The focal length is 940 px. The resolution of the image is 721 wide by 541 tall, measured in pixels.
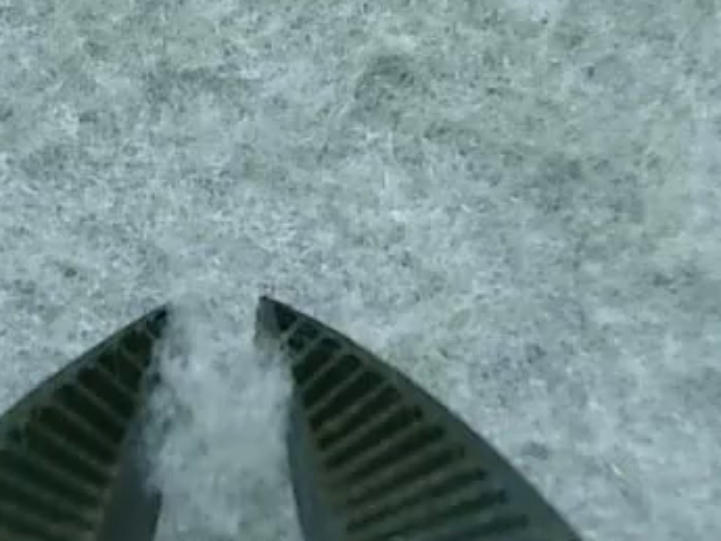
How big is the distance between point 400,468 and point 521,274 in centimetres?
4.8

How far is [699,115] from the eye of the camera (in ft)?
0.458

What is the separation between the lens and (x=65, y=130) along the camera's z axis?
132 mm

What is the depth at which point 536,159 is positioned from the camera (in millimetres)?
138

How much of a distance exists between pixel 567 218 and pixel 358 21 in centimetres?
4.1

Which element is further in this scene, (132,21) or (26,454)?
(132,21)

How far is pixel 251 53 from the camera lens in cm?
13.4

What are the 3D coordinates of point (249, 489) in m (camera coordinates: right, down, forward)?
(-0.016, 0.031, 0.136)

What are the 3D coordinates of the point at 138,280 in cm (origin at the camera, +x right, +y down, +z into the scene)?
(-3.2, 0.2, 13.4)

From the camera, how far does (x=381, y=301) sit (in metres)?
0.136

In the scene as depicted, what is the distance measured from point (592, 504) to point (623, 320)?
26 millimetres

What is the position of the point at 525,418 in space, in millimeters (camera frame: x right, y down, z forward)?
(23, 20, 138)

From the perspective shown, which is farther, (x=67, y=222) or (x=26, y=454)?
(x=67, y=222)

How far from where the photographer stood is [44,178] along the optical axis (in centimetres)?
13.2

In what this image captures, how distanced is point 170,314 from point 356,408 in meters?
0.039

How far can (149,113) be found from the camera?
0.133 meters

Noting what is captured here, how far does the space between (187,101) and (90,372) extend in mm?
43

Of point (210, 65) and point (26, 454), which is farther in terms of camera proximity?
point (210, 65)

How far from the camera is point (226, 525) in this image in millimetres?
135

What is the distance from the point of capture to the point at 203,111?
0.134 m
